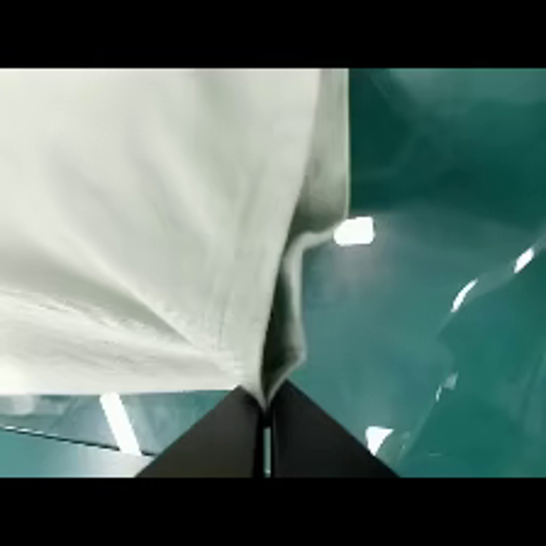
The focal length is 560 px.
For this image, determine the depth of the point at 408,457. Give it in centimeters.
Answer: 26.1 centimeters
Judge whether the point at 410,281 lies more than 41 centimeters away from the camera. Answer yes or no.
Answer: no
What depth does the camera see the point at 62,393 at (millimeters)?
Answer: 363 millimeters
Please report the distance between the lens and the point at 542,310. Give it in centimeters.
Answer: 19.8 centimeters
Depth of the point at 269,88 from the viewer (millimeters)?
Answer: 196 millimeters
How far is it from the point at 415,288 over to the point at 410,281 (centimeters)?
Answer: 0.4 centimeters
